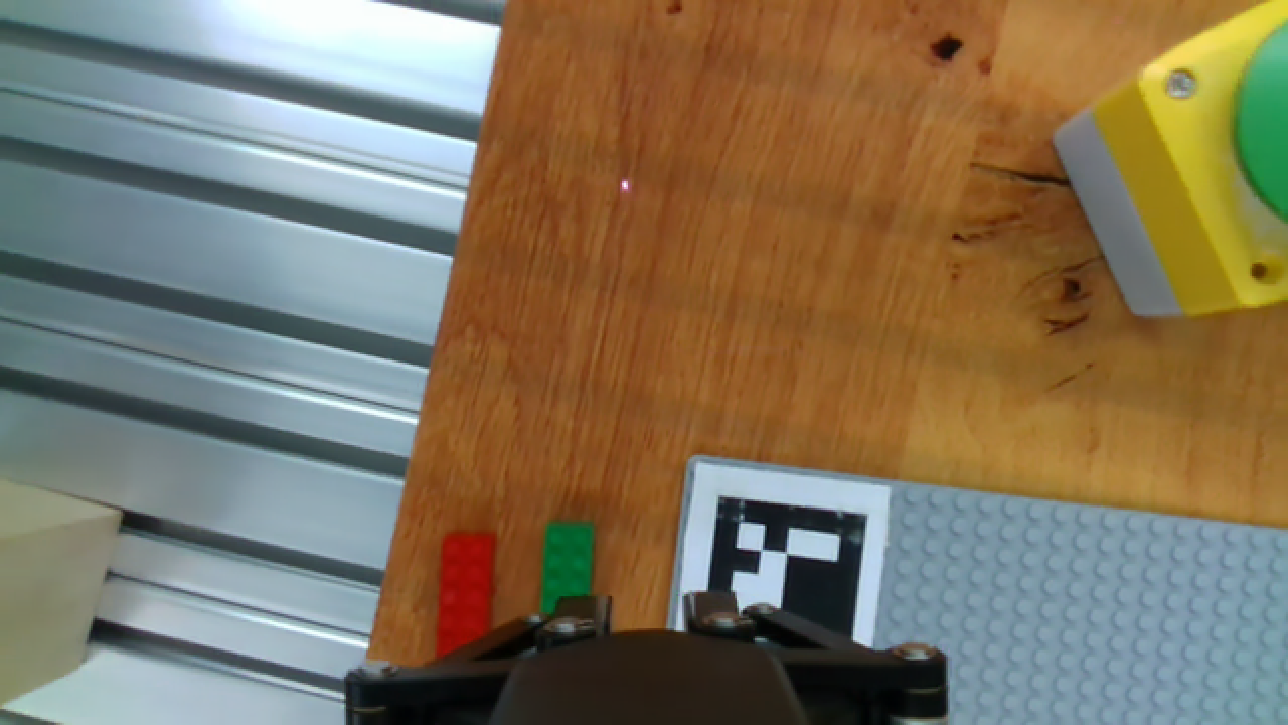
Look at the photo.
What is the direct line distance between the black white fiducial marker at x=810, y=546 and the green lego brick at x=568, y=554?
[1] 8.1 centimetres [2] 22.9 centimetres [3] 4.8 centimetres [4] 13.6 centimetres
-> [1]
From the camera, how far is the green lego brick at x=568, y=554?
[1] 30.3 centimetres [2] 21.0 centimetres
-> [1]
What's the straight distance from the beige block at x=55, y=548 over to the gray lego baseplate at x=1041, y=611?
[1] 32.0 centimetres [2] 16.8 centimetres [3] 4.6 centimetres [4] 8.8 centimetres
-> [1]
